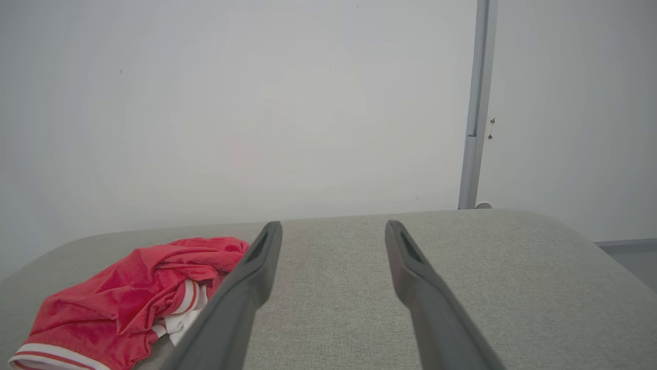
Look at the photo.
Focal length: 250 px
Prompt: So how far away from us is the spot at (572, 307) in this picture? Use meters. Number only.
Response: 0.266

Prompt: Report the point-to-point distance between the spot at (544, 134) and the garment @ (128, 293). Use meters. Number only.
Response: 0.897

Prompt: the spot at (142, 118) or the garment @ (128, 293) nearer to camera
Response: garment @ (128, 293)

Prompt: What's the length of the vector from the spot at (159, 215) to the spot at (604, 46)? Use meters. Number only.
Response: 1.226

Prompt: Looking at this photo, what's the depth of the spot at (604, 46)? Use meters. Number only.
Response: 0.552

